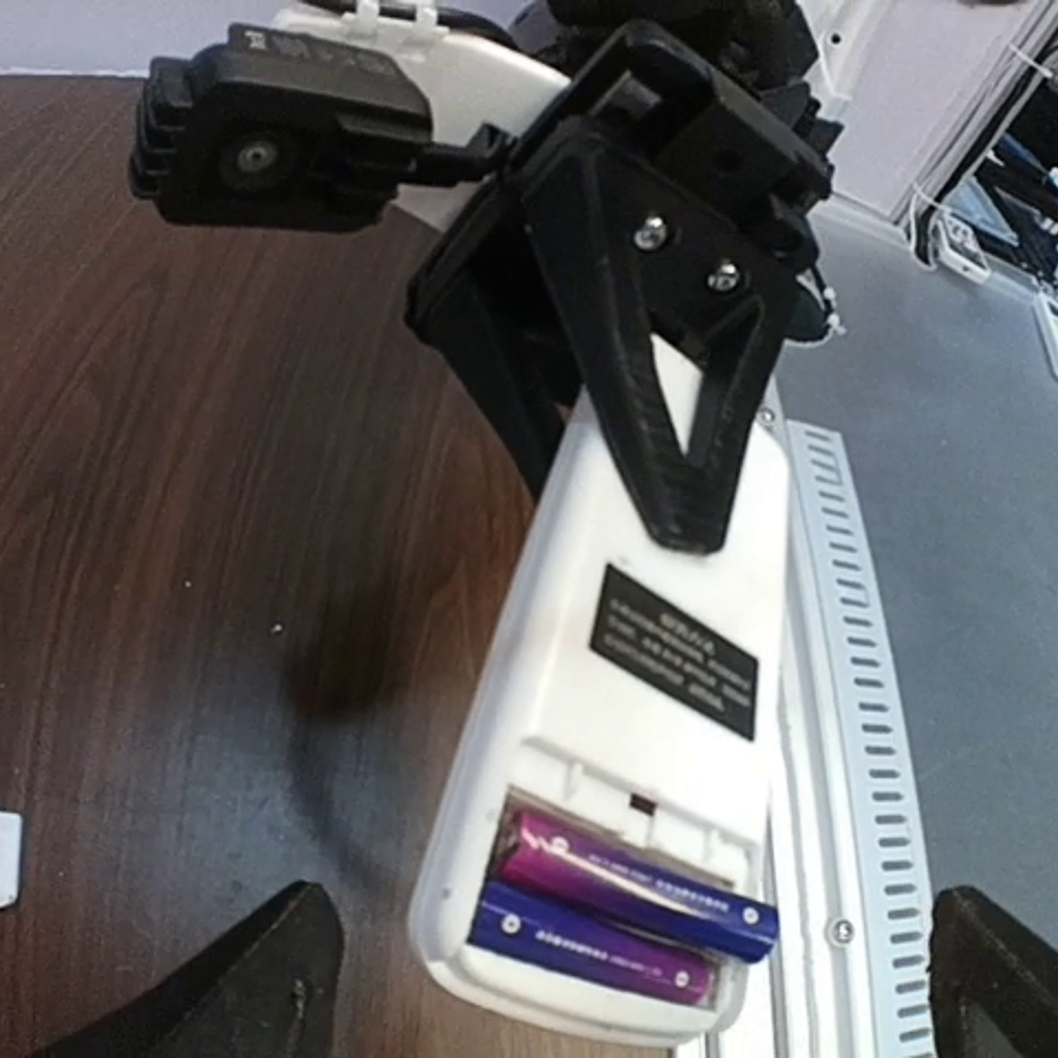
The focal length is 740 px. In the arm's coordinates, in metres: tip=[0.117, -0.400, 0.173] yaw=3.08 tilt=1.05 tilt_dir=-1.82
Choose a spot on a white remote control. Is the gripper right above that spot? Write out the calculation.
White remote control: pixel (640, 664)
Spot straight below the gripper: (633, 934)
Gap right in the picture ≈ 0.000 m
Gap up in the picture ≈ 0.040 m
Picture right, in the arm's axes = (cos(yaw), sin(yaw)) = (cos(3.08), sin(3.08)) = (-0.998, 0.062)
Picture up, in the arm's axes = (-sin(yaw), cos(yaw)) = (-0.062, -0.998)
Move = gap right · picture right + gap up · picture up = 0.000 · (-0.998, 0.062) + 0.040 · (-0.062, -0.998) = (-0.002, -0.040) m
New position = tip + move = (0.117, -0.400) + (-0.002, -0.040) = (0.115, -0.440) m
Distance to move = √((-0.002)² + (-0.040)²) = 0.040 m
Lined up (within 0.02 m)? 0.040 ≥ 0.02, so no
